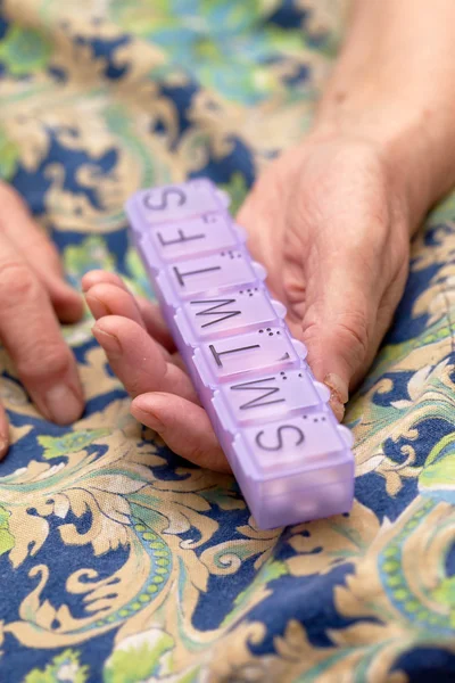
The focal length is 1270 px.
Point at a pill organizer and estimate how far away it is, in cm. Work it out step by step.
Pixel: (242, 356)
Edge pixels: (160, 189), (321, 517)
Size in the image = sqrt((321 - 160)**2 + (517 - 189)**2) = 365 px
True size ~ 12.0 cm
Distance = focal length * true size / size in the image = 1270 * 12.0 / 365 = 41.8 cm
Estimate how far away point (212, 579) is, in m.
0.399
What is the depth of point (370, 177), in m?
0.488
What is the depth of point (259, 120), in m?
0.602
